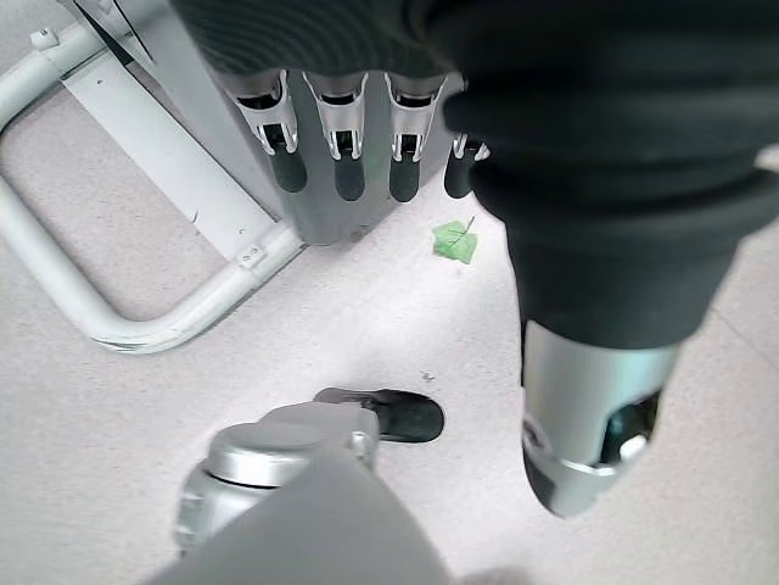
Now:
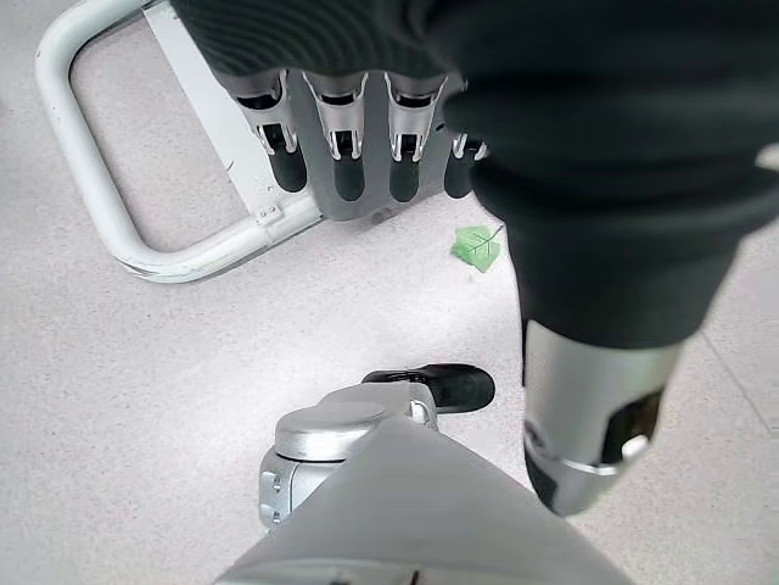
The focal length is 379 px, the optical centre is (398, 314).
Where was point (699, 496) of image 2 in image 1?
[715, 417]
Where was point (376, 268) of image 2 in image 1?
[368, 285]
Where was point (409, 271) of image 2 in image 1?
[400, 279]
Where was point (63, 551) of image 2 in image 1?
out of view
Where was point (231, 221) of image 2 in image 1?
[210, 272]
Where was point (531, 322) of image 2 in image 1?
on the gripper
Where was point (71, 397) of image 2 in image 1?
[77, 500]
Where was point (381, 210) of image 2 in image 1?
[358, 228]
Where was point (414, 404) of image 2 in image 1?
moved
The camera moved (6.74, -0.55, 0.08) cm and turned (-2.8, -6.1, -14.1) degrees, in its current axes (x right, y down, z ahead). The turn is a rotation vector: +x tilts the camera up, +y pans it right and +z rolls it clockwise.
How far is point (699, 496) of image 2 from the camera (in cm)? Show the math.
Match in image 1: (715, 417)
Lens distortion: small
With the camera's turn undone = (715, 417) rotated by (2.8, 6.1, 14.1) degrees = (747, 491)
Parallax in x = 747 - 699 = 48 px
Pixels from centre = 747 - 398 = 349 px
Depth = (focal length * move right - pixels from centre * move ahead) / parallax = (379 * 6.74 - 349 * 0.08) / 48 = (2554.46 - 27.92) / 48 = 2526.54 / 48 = 52.6 cm
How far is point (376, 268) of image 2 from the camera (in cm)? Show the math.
Match in image 1: (368, 285)
Lens distortion: small
With the camera's turn undone = (368, 285) rotated by (2.8, 6.1, 14.1) degrees = (418, 265)
Parallax in x = 418 - 376 = 42 px
Pixels from centre = 418 - 398 = 20 px
Depth = (focal length * move right - pixels from centre * move ahead) / parallax = (379 * 6.74 - 20 * 0.08) / 42 = (2554.46 - 1.6) / 42 = 2552.86 / 42 = 60.8 cm
